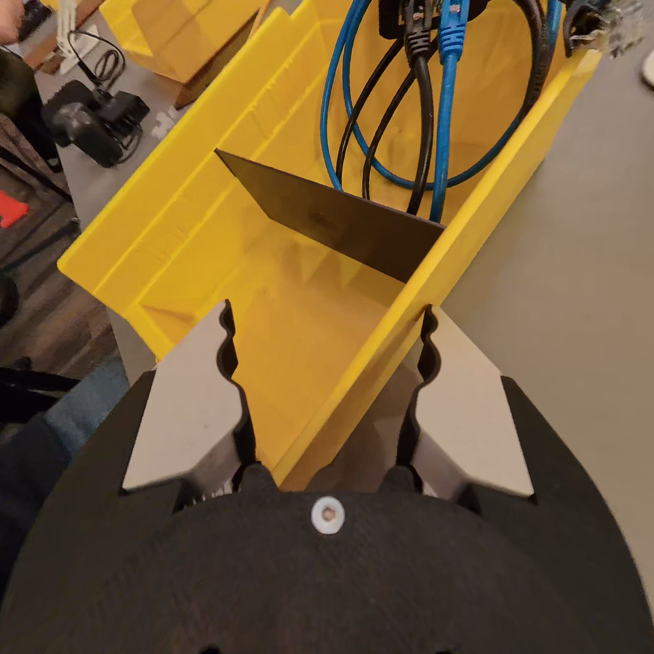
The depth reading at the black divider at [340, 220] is 176 mm.
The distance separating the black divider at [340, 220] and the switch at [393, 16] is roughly 109 mm.
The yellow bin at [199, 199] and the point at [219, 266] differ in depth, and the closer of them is the yellow bin at [199, 199].
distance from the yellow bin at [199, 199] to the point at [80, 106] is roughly 547 mm
